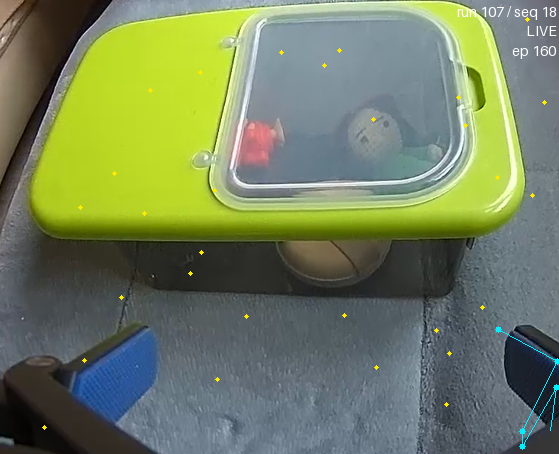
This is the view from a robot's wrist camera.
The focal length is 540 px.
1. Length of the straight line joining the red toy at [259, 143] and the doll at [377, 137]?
8.4 cm
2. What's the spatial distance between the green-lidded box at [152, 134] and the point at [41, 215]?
10.7 cm
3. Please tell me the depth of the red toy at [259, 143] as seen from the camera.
38.7 cm
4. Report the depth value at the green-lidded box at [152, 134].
41.1 cm
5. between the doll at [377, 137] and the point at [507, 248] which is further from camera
the point at [507, 248]
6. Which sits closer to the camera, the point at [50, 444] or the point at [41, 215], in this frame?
the point at [50, 444]
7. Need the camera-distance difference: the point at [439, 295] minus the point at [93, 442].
38.6 cm
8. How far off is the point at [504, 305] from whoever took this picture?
42.2 cm
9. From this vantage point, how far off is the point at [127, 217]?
37.8 cm
